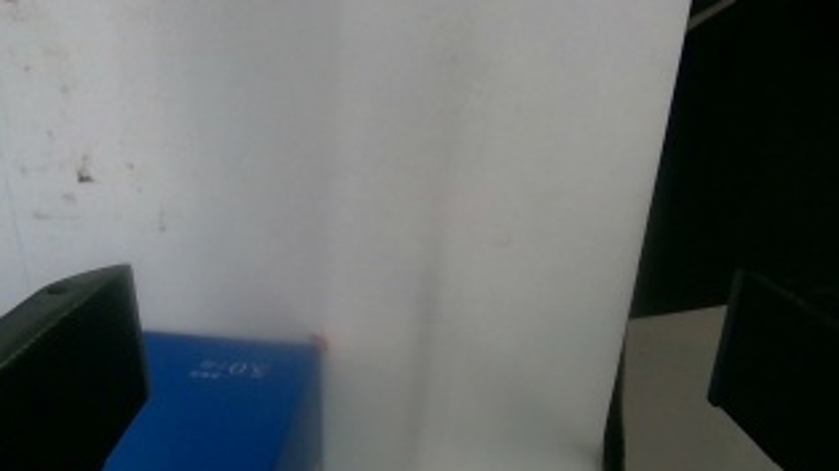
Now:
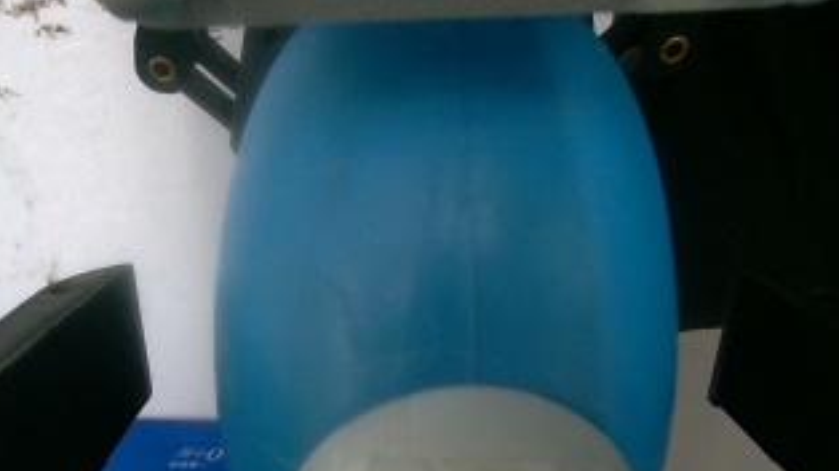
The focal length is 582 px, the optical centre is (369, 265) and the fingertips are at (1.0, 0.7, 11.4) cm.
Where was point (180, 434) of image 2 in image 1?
[199, 349]
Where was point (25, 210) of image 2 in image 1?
[60, 95]
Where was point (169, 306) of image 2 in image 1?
[203, 211]
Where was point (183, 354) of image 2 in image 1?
[210, 265]
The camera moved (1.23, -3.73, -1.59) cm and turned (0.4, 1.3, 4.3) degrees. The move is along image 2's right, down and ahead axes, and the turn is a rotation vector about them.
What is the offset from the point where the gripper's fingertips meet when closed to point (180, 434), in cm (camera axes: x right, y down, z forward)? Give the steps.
In image 1: (199, 349)
Lens distortion: small
Without the rotation = (199, 349) rotated by (-0.4, -1.3, -4.3) degrees = (191, 367)
Disparity in y = 367 − 434 = -67 px
Pixels from centre = 367 − 265 = 102 px
Depth = (focal length × move down − pixels from centre × move ahead) / disparity = (582 × (-3.73) − 102 × (-1.59)) / (-67) = (-2170.86 − (-162.18)) / (-67) = -2008.68 / (-67) = 30.0 cm
Right of the camera = (x − centre x) × depth / focal length = (180 − 369) × 30.0 / 582 = -9.7 cm
Down from the camera = (y − centre y) × depth / focal length = (434 − 265) × 30.0 / 582 = 8.7 cm
Offset = (right, down, depth) − fingertips = (-9.7, 8.7, 30.0) − (1.0, 0.7, 11.4) = (-10.7, 8.0, 18.6) cm
Is that point where the fingertips would close? no
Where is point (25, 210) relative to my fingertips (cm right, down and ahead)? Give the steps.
In image 1: (60, 95)
Lens distortion: small
Without the rotation = (60, 95) rotated by (-0.4, -1.3, -4.3) degrees = (32, 122)
Disparity in y = 122 − 210 = -88 px
Pixels from centre = 122 − 265 = -143 px
Depth = (focal length × move down − pixels from centre × move ahead) / disparity = (582 × (-3.73) − (-143) × (-1.59)) / (-88) = (-2170.86 − 227.37) / (-88) = -2398.23 / (-88) = 27.3 cm
Right of the camera ≈ -16.3 cm
Down from the camera ≈ -2.6 cm
Offset = (right, down, depth) − fingertips = (-16.3, -2.6, 27.3) − (1.0, 0.7, 11.4) = (-17.3, -3.3, 15.9) cm
Is that point where the fingertips would close? no
